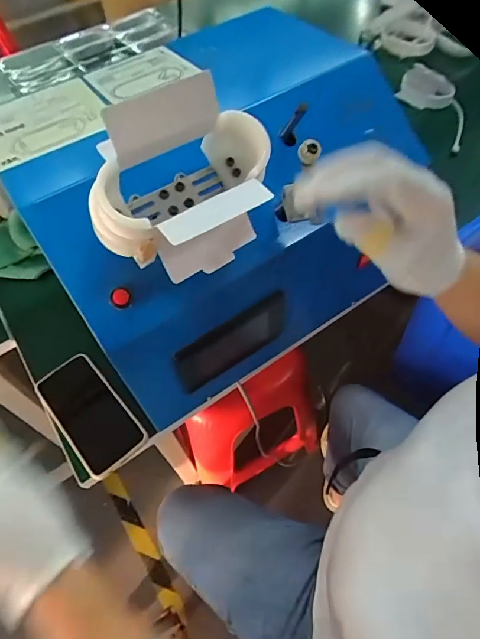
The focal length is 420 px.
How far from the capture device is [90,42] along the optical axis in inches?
43.81

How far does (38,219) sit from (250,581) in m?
0.49

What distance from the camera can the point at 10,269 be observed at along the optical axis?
699 millimetres

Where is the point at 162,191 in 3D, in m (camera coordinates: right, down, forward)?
(-0.063, -0.105, 0.340)

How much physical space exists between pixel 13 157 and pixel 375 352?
1.27 m

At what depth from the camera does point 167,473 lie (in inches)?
45.23

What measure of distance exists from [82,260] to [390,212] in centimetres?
25.7

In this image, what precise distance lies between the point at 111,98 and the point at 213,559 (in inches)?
22.72

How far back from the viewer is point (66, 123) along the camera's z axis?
415 millimetres

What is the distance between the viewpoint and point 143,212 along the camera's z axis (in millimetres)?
334

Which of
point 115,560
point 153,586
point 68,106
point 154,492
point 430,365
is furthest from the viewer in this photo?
point 115,560

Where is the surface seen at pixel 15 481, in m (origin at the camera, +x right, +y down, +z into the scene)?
(-0.143, 0.104, 0.266)

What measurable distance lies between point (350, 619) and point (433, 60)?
3.741 feet

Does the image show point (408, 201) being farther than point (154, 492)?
No

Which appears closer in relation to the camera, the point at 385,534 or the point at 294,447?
the point at 385,534

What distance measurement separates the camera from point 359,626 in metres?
0.22

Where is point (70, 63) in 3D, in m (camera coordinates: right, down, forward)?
(-0.440, -0.664, 1.078)

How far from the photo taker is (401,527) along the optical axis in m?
0.25

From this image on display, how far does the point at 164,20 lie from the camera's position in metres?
1.16

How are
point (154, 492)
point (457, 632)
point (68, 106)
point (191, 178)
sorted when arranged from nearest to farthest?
point (457, 632) → point (191, 178) → point (68, 106) → point (154, 492)

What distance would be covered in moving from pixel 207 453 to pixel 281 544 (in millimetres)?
391

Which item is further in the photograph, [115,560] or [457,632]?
[115,560]

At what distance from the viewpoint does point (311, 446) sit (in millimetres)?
1165
